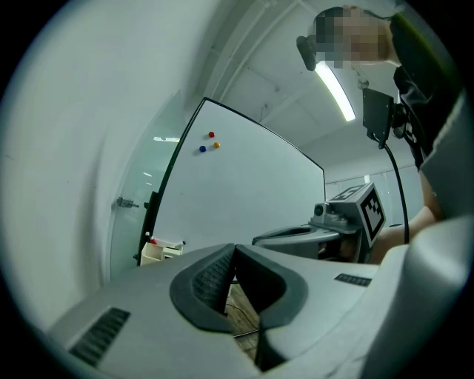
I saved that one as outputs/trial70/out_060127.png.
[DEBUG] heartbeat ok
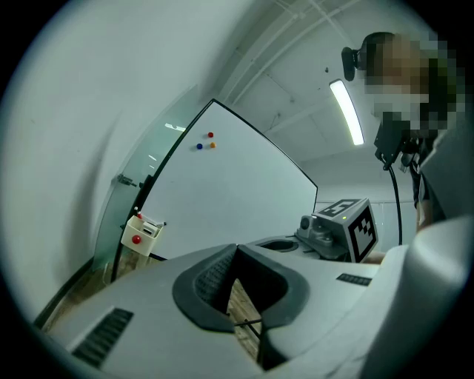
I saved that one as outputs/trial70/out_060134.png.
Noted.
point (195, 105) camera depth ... 52.6 in.
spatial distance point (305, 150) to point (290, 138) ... 25.6 in.
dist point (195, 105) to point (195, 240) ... 68.2 in.
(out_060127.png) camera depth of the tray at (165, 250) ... 10.3 in.
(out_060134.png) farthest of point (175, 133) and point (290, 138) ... Point (290, 138).
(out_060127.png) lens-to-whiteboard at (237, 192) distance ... 19.4 in.
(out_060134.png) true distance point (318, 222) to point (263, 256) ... 4.1 in.
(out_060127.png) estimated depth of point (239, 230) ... 18.4 in.
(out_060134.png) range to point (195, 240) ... 18.2 in.
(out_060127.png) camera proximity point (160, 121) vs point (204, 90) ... Point (160, 121).
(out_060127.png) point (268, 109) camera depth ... 88.9 in.
